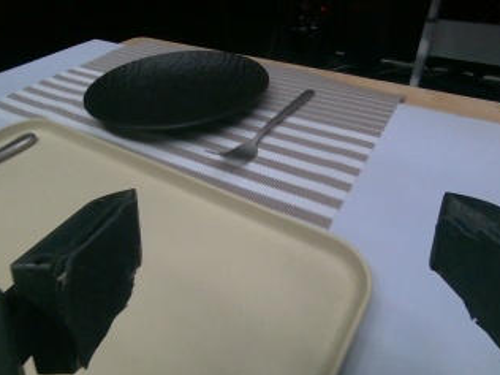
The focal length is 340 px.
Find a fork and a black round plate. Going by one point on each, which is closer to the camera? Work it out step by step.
Fork: pixel (242, 154), depth ≈ 31.4 cm
Black round plate: pixel (178, 90), depth ≈ 41.1 cm
Compare the depths: 31.4 < 41.1
Closer to the camera: fork
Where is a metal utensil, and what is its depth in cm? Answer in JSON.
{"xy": [24, 141], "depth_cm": 33.7}
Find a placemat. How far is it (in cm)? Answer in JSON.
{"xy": [296, 179], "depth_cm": 28.7}
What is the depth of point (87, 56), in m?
0.543
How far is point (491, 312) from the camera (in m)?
0.074
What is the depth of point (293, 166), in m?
0.301
